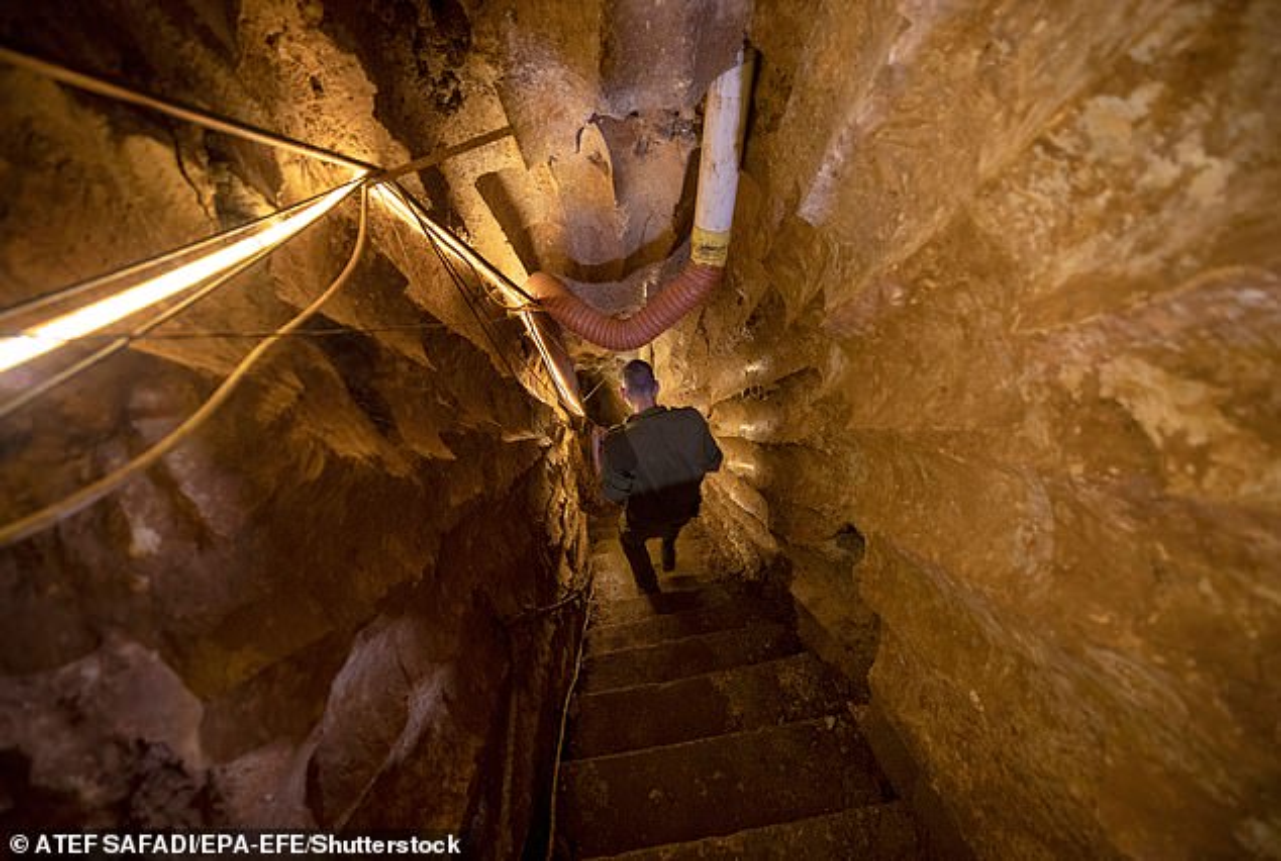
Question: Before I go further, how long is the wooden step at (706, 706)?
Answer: Approximately 0.91 metres

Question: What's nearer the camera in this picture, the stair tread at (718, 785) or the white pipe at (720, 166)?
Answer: The stair tread

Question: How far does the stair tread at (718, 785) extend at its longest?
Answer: Approximately 0.87 metres

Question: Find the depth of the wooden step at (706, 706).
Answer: Approximately 1.76 metres

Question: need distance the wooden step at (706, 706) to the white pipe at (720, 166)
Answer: Approximately 1.75 metres

